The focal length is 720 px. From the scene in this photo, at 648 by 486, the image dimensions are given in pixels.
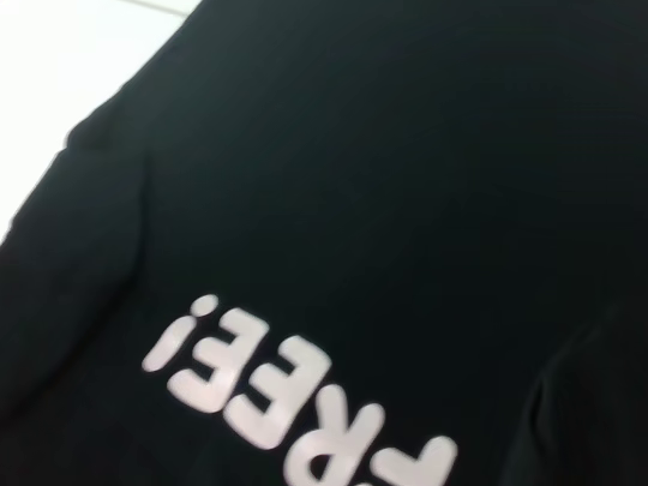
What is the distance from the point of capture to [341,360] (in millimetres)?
356

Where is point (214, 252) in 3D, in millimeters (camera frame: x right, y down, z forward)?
(-63, 6, 421)

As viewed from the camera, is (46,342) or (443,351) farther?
(46,342)

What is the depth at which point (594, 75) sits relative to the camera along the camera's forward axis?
1.323 feet

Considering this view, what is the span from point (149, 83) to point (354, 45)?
0.508 ft

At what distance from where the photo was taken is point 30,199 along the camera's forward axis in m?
0.496

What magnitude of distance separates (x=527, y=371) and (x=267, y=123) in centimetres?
23.4

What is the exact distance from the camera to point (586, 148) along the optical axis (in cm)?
37.8

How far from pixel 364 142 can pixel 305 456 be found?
0.187 metres

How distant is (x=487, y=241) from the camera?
367 mm

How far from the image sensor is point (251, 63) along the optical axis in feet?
1.655

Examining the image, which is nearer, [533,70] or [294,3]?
[533,70]

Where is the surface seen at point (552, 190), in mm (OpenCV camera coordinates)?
(117, -27, 371)

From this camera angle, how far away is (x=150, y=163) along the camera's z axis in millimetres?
479

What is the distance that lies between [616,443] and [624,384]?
0.026 metres

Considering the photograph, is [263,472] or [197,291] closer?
[263,472]

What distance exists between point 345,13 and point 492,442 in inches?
12.36

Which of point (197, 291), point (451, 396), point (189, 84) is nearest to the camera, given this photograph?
point (451, 396)

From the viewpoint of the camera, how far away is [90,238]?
0.459 meters

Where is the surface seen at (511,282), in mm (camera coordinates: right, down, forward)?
(90, 19, 350)

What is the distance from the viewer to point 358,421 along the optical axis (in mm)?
336

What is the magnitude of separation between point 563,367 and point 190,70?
337 millimetres

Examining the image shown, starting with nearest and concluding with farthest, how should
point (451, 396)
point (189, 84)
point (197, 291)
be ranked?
point (451, 396) < point (197, 291) < point (189, 84)
